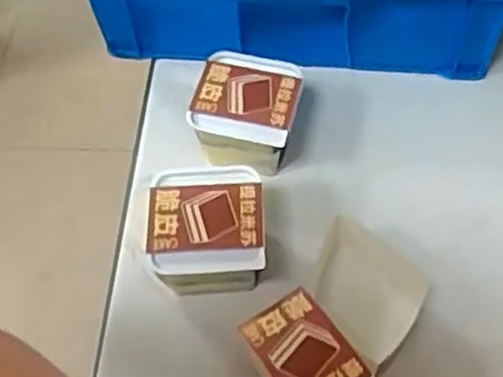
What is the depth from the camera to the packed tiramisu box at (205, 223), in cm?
62.0
